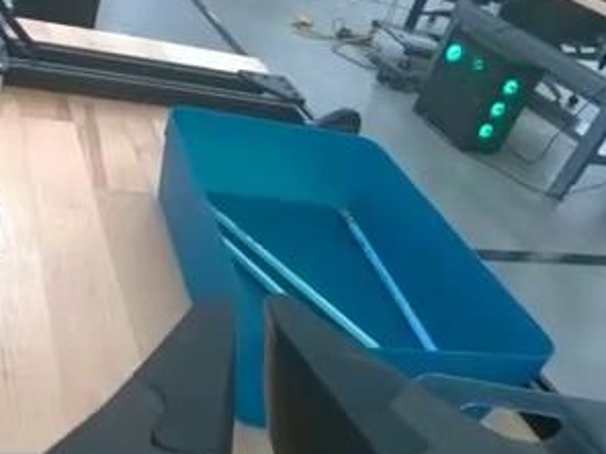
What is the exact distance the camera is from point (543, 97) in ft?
12.131

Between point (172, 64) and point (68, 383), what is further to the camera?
point (172, 64)

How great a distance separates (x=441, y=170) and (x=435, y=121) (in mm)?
573

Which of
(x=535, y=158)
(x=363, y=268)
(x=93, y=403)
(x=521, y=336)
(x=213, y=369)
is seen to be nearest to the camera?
(x=213, y=369)

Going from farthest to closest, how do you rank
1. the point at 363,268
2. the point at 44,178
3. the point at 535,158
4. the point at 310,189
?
the point at 535,158
the point at 310,189
the point at 363,268
the point at 44,178

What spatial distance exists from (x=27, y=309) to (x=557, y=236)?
284.3 centimetres

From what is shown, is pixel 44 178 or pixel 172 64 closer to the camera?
pixel 44 178

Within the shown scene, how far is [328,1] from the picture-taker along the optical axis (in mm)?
4844

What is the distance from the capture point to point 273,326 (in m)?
0.095

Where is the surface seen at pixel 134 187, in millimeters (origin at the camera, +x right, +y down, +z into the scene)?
(-132, -31, 503)

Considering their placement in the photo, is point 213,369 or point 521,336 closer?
point 213,369

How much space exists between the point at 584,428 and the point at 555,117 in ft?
11.719

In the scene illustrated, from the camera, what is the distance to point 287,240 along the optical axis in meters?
0.521

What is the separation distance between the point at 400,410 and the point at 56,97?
588 mm

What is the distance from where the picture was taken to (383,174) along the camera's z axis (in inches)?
21.48

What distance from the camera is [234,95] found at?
26.66 inches

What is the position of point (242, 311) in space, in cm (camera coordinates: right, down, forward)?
(-3.0, 4.1, 32.4)

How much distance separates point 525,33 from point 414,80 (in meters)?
0.720

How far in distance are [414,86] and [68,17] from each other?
222.6 cm

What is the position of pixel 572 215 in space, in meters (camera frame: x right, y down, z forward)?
(1.162, -0.051, 3.182)

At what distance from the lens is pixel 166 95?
2.117ft

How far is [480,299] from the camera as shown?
1.448 ft

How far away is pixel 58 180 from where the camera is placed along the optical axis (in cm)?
47.4
